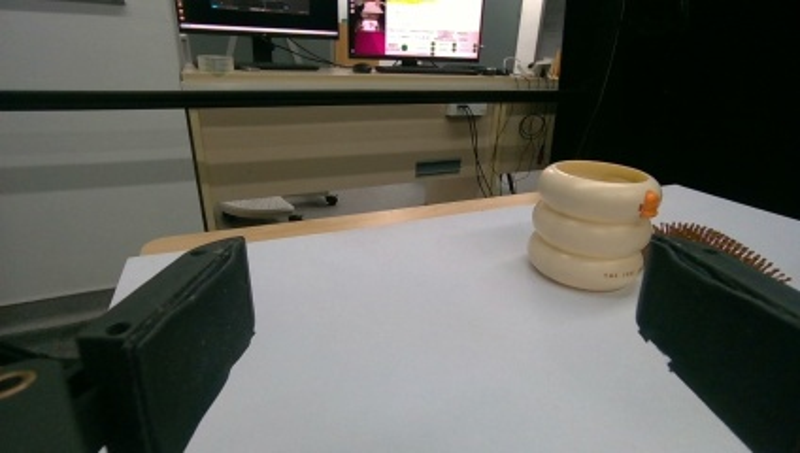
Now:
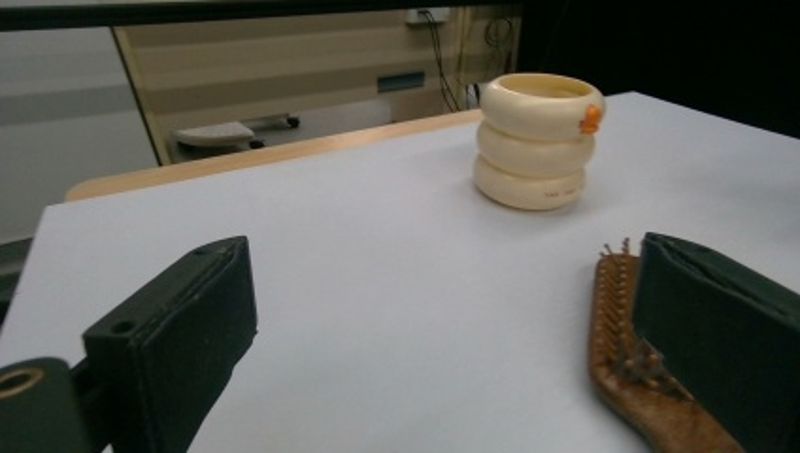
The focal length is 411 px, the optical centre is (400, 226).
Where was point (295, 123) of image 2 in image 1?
[333, 201]
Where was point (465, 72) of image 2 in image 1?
[499, 161]
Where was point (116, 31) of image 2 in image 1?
[189, 112]
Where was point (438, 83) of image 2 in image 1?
[474, 171]
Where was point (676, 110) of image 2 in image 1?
[722, 203]
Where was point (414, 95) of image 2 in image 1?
[449, 180]
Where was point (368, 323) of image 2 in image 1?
[435, 391]
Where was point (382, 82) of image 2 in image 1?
[420, 167]
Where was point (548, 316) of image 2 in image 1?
[620, 397]
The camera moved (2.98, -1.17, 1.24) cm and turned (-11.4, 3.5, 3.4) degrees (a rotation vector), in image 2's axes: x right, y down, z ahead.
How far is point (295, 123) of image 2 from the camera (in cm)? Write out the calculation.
Match in image 1: (333, 201)
Lens distortion: small
With the camera's turn undone = (333, 201) rotated by (11.4, -3.5, -3.4) degrees = (300, 121)
Parallax in x = 300 − 295 = 5 px, too small to triangulate
Depth ≈ 217.6 cm
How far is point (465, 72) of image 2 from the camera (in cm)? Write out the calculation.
Match in image 1: (499, 161)
Lens distortion: small
With the camera's turn undone = (499, 161) rotated by (11.4, -3.5, -3.4) degrees = (471, 69)
Parallax in x = 471 − 465 = 6 px, too small to triangulate
Depth ≈ 173.0 cm
